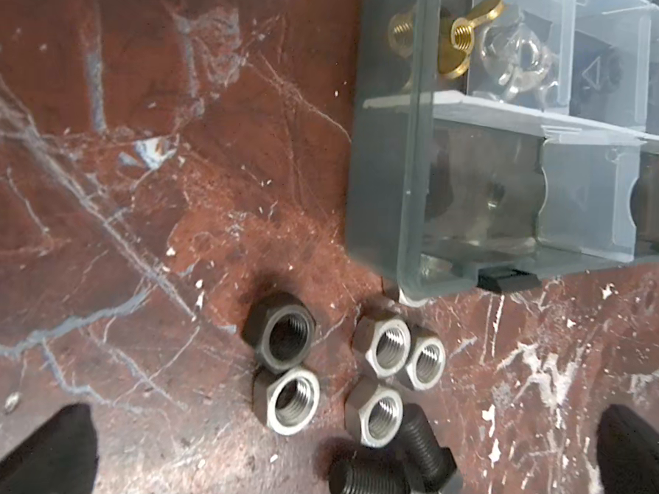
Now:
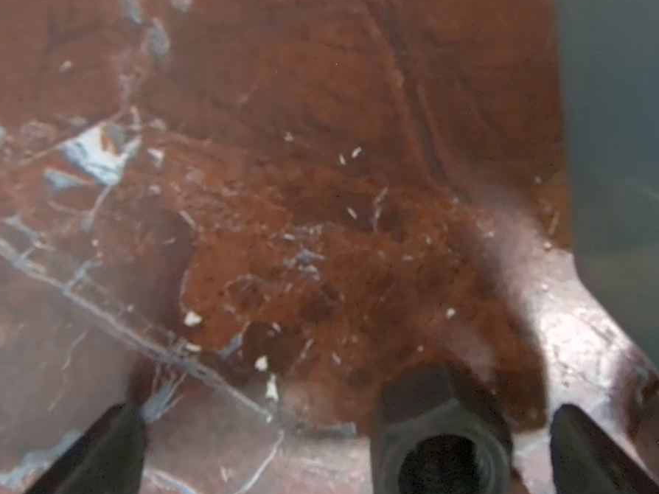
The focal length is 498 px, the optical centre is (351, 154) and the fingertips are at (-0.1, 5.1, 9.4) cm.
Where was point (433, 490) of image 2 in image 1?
[283, 345]
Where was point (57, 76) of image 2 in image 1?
[146, 108]
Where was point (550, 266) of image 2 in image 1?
[333, 252]
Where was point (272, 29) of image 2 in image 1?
[248, 118]
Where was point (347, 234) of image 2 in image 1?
[256, 219]
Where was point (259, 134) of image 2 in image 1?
[231, 162]
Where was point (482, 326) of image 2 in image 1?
[302, 277]
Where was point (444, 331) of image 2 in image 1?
[286, 277]
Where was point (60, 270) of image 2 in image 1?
[106, 210]
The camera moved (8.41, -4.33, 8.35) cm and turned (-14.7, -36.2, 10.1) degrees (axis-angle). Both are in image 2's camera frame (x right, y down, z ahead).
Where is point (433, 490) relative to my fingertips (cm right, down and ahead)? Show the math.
Match in image 1: (283, 345)
Lens distortion: small
Without the rotation = (283, 345) rotated by (14.7, 36.2, -10.1) degrees = (642, 201)
Disparity in y = 201 − 490 = -289 px
Pixels from centre = 201 − 154 = 47 px
Depth = (focal length × move down − pixels from centre × move ahead) ÷ disparity = (498 × (-4.33) − 47 × 8.35) ÷ (-289) = (-2156.34 − 392.45) ÷ (-289) = -2548.79 ÷ (-289) = 8.8 cm
Right of the camera ≈ 1.4 cm
Down from the camera ≈ 5.6 cm
From the fingertips = (right, down, depth) − fingertips = (1.4, 5.6, 8.8) − (-0.1, 5.1, 9.4) = (1.5, 0.5, -0.6) cm
Between the fingers? yes
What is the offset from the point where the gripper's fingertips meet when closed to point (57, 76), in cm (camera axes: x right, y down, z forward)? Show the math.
Match in image 1: (146, 108)
Lens distortion: small
Without the rotation = (146, 108) rotated by (14.7, 36.2, -10.1) degrees = (455, -15)
Disparity in x = 455 − 57 = 398 px
Pixels from centre = 455 − 351 = 104 px
Depth = (focal length × move right − pixels from centre × move ahead) ÷ disparity = (498 × 8.41 − 104 × 8.35) ÷ 398 = (4188.18 − 868.4) ÷ 398 = 3319.78 ÷ 398 = 8.3 cm
Right of the camera = (x − centre x) × depth ÷ focal length = (57 − 351) × 8.3 ÷ 498 = -4.9 cm
Down from the camera = (y − centre y) × depth ÷ focal length = (76 − 154) × 8.3 ÷ 498 = -1.3 cm
From the fingertips = (right, down, depth) − fingertips = (-4.9, -1.3, 8.3) − (-0.1, 5.1, 9.4) = (-4.8, -6.4, -1.1) cm
Between the fingers? no
